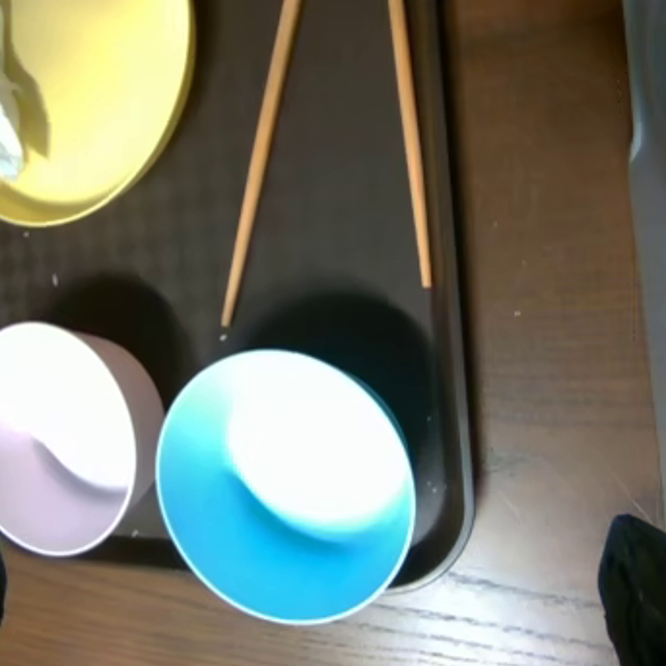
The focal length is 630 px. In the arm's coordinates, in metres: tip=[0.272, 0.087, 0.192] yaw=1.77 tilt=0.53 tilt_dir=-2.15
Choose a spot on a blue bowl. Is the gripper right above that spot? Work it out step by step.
Blue bowl: pixel (284, 465)
Going straight down, the gripper lands at: (463, 401)
Offset right in the image ≈ -0.086 m
Offset up in the image ≈ -0.038 m
Image right, in the arm's axes = (cos(yaw), sin(yaw)) = (cos(1.77), sin(1.77)) = (-0.198, 0.980)
Image up, in the arm's axes = (-sin(yaw), cos(yaw)) = (-0.980, -0.198)
Move = offset right · image right + offset up · image up = -0.086 · (-0.198, 0.980) + (-0.038) · (-0.980, -0.198) = (0.054, -0.077) m
New position = tip + move = (0.272, 0.087) + (0.054, -0.077) = (0.326, 0.010) m
Length of the move = √(0.054² + (-0.077)²) = 0.094 m
Lined up (within 0.02 m)? 0.094 ≥ 0.02, so no
